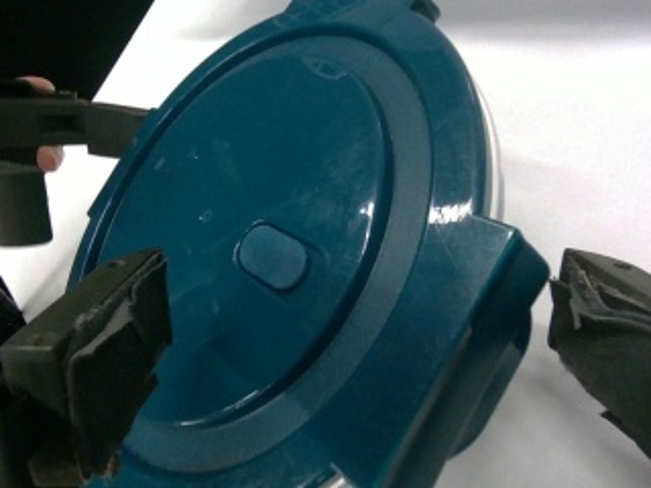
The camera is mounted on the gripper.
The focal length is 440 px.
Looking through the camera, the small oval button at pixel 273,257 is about 10 centimeters away.
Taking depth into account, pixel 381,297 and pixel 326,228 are 2 centimeters apart.
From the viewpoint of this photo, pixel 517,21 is 17 centimeters away.
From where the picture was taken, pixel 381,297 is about 8 centimeters away.
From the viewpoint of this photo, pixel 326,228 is 9 centimeters away.
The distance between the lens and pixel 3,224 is 12 centimeters.
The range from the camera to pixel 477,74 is 17 centimeters.
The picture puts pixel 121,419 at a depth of 7 centimeters.
